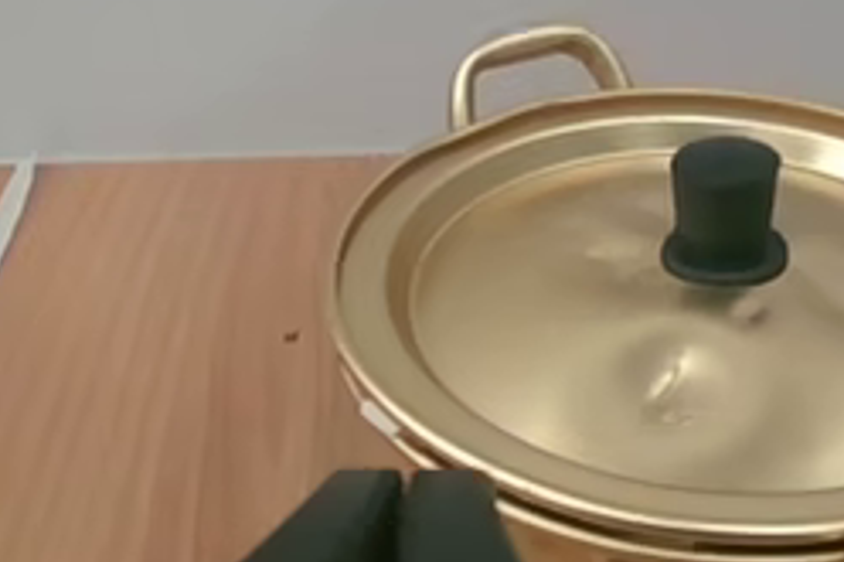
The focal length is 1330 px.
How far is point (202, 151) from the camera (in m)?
0.497
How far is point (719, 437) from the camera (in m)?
0.248
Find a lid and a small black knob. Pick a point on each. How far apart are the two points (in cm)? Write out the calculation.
Lid: pixel (689, 315), depth ≈ 27.4 cm
Small black knob: pixel (719, 246), depth ≈ 28.1 cm
Difference across the image ≈ 1.5 cm
Depth difference = 28.1 - 27.4 = 0.7 cm
Straight-line distance = sqrt(difference across the image^2 + depth difference^2) = sqrt(1.5^2 + 0.7^2) = 1.7 cm
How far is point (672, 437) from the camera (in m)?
0.249
